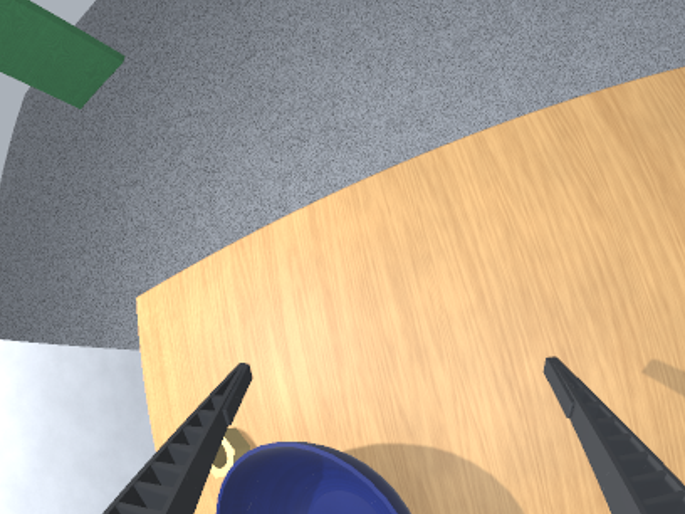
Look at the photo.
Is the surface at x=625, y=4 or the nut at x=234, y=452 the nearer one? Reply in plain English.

The nut at x=234, y=452 is nearer the lens.

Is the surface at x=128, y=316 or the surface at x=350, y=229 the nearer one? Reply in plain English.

The surface at x=350, y=229 is nearer the lens.

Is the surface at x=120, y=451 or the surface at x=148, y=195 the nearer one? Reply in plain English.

The surface at x=120, y=451 is nearer the lens.

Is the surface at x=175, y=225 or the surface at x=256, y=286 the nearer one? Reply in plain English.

The surface at x=256, y=286 is nearer the lens.

